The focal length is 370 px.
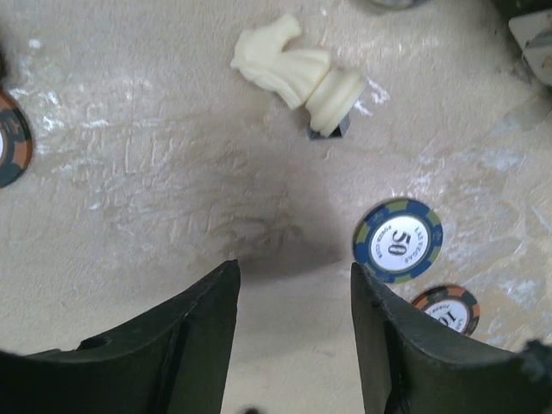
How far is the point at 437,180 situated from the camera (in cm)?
14.8

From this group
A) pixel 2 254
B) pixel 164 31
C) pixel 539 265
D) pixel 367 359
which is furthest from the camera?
pixel 539 265

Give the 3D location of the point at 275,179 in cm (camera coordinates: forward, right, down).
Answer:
(14.3, 0.0, -1.0)

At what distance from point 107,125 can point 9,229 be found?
0.054 m

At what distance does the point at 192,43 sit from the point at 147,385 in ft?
0.340

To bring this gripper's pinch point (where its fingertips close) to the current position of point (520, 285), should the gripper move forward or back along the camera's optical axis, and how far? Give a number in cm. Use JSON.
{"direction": "forward", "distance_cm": 2.3}

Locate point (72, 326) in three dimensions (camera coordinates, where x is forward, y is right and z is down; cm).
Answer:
(16.0, -8.3, 4.9)

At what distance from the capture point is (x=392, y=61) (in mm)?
130

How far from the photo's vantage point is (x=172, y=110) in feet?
0.433

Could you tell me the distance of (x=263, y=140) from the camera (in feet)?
0.451

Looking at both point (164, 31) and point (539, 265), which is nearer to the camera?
point (164, 31)

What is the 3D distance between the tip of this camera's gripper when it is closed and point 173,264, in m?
0.048

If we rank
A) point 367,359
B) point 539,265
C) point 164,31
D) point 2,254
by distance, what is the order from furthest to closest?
1. point 539,265
2. point 2,254
3. point 164,31
4. point 367,359

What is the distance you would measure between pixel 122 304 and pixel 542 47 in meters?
0.176

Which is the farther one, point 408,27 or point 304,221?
point 304,221

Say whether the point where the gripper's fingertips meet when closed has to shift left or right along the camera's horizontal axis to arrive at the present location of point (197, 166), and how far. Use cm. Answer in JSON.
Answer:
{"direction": "left", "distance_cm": 3.6}

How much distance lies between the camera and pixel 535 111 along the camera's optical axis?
5.53 inches

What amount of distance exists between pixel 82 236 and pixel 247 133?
73 mm

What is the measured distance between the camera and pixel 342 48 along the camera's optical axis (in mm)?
128

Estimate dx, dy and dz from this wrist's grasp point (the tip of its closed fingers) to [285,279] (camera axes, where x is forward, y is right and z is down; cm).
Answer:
(1.1, -0.4, 0.6)

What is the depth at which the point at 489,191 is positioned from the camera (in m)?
0.152

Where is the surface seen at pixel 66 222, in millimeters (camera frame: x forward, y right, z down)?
(144, -76, 6)

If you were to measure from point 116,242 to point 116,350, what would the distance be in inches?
3.35

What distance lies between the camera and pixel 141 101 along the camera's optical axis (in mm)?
130

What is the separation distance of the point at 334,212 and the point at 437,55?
2.78 inches

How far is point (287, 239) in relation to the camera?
153 mm

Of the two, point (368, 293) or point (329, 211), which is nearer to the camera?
point (368, 293)
